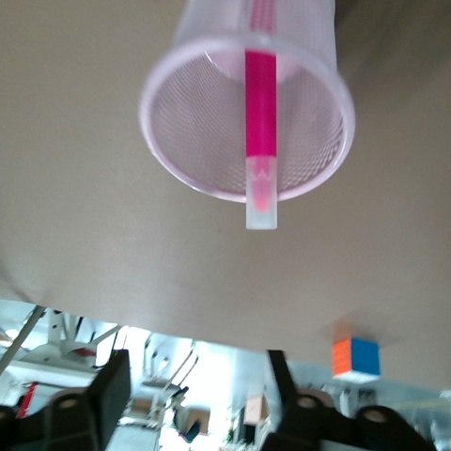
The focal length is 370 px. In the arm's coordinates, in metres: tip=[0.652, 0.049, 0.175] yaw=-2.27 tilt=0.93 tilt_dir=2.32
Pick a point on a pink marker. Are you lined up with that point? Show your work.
Pink marker: at (261, 104)
Going straight down, the gripper lands at: (243, 113)
Error right in the picture ≈ 0.014 m
Error up in the picture ≈ 0.060 m
Picture right, in the arm's axes = (cos(yaw), sin(yaw)) = (cos(-2.27), sin(-2.27)) = (-0.644, -0.765)
Picture up, in the arm's axes = (-sin(yaw), cos(yaw)) = (0.765, -0.644)
Move = error right × picture right + error up × picture up = 0.014 × (-0.644, -0.765) + 0.060 × (0.765, -0.644) = (0.037, -0.049) m
Goal = tip + move = (0.652, 0.049) + (0.037, -0.049) = (0.689, 0.000) m
Distance to move = √(0.037² + (-0.049)²) = 0.061 m
Lined up (within 0.02 m)? 0.061 ≥ 0.02, so no
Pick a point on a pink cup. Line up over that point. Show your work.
Pink cup: at (164, 160)
Going straight down, the gripper lands at: (243, 113)
Error right in the picture ≈ -0.026 m
Error up in the picture ≈ 0.051 m (as if seen from straight overhead; perspective puts the point's pixel below the landing spot)
Picture right, in the arm's axes = (cos(yaw), sin(yaw)) = (cos(-2.27), sin(-2.27)) = (-0.644, -0.765)
Picture up, in the arm's axes = (-sin(yaw), cos(yaw)) = (0.765, -0.644)
Move = error right × picture right + error up × picture up = -0.026 × (-0.644, -0.765) + 0.051 × (0.765, -0.644) = (0.056, -0.013) m
Goal = tip + move = (0.652, 0.049) + (0.056, -0.013) = (0.708, 0.036) m
Distance to move = √(0.056² + (-0.013)²) = 0.057 m
Lined up before the move (within 0.02 m)? 0.057 ≥ 0.02, so no
